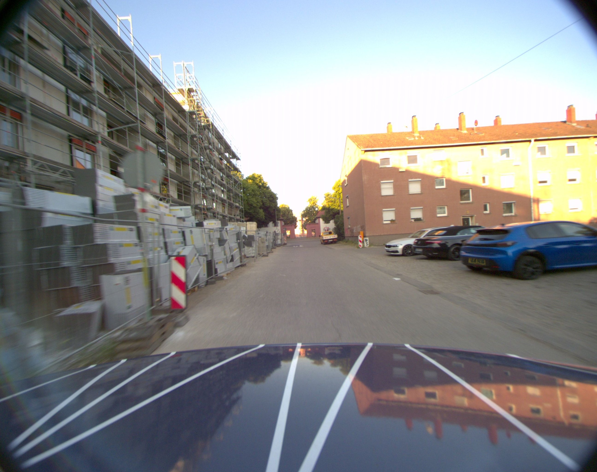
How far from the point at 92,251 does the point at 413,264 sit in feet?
35.7

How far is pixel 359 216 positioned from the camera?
2231cm

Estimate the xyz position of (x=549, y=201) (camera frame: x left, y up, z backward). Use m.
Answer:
(-24.63, 3.67, -20.65)

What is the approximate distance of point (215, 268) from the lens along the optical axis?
26.9 ft

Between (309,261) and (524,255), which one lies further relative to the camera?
(309,261)

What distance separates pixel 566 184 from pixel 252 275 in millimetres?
31193

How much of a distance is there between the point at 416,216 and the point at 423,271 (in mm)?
14759

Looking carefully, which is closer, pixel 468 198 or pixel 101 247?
pixel 101 247

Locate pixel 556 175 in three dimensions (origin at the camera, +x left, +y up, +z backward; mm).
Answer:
(-25109, 6085, -20522)

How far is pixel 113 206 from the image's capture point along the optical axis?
572 centimetres

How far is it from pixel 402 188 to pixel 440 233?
12405 mm

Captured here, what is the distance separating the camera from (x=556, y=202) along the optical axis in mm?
20563

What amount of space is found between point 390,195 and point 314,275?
1575 cm

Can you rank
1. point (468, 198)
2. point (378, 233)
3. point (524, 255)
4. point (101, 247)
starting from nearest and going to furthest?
1. point (101, 247)
2. point (524, 255)
3. point (378, 233)
4. point (468, 198)

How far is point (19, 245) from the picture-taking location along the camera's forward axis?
13.2 feet

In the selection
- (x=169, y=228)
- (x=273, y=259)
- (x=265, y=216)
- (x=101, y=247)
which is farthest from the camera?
(x=265, y=216)

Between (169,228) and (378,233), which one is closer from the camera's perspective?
(169,228)

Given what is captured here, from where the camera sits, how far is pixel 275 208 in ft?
174

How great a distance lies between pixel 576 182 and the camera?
20.7 m

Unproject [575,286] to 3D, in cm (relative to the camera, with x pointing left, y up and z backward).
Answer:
(-656, -114, -500)

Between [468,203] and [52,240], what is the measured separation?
2711 centimetres

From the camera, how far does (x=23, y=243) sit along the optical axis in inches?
159

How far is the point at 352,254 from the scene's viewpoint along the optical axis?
52.3 feet
